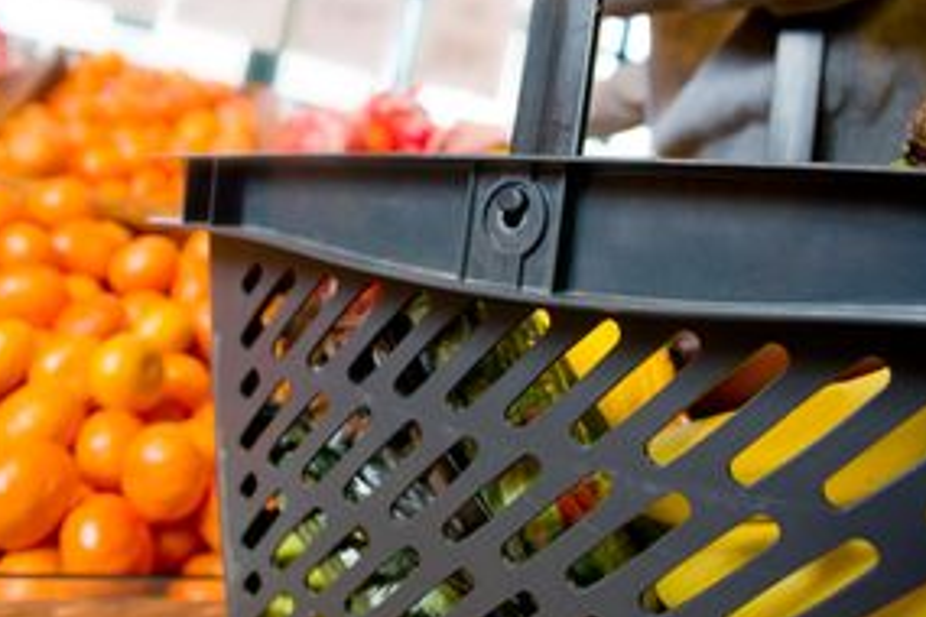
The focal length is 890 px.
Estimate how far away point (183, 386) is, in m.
0.762
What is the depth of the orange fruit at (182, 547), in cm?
68.5
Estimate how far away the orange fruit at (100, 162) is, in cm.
112.4
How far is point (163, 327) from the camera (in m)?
0.804
